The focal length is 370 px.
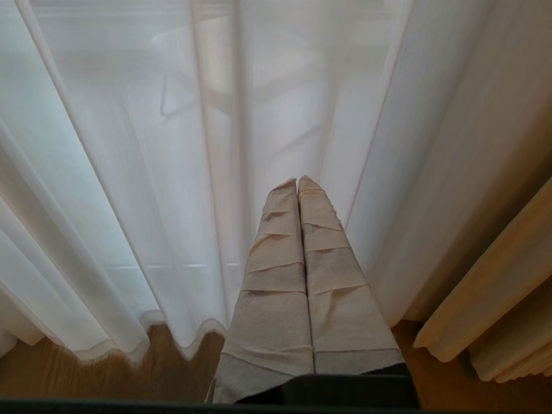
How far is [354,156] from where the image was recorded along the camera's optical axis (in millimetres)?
621

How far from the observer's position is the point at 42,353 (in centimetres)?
106.7

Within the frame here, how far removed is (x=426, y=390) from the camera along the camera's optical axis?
1048mm

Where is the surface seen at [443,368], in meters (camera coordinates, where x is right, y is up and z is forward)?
(0.486, -0.470, 1.083)

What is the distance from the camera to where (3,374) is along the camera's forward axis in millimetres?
1024

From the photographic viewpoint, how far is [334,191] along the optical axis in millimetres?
672

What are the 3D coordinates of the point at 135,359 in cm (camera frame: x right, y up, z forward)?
(-41.4, -44.7, 107.2)

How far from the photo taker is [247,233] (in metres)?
0.759

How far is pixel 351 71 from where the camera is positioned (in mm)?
516

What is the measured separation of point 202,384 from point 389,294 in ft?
1.908

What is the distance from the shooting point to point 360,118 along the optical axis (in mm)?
569
